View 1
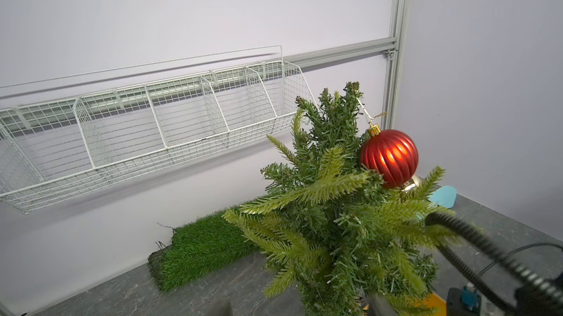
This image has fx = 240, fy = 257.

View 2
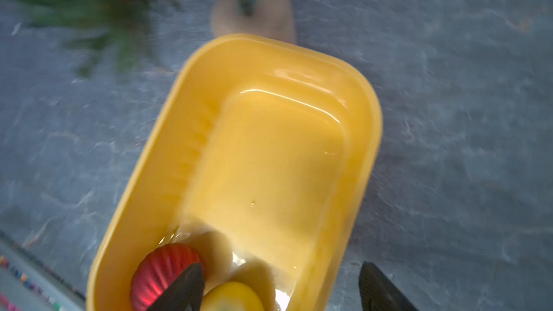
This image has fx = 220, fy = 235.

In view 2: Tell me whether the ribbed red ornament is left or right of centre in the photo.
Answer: left
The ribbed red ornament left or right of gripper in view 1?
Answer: right
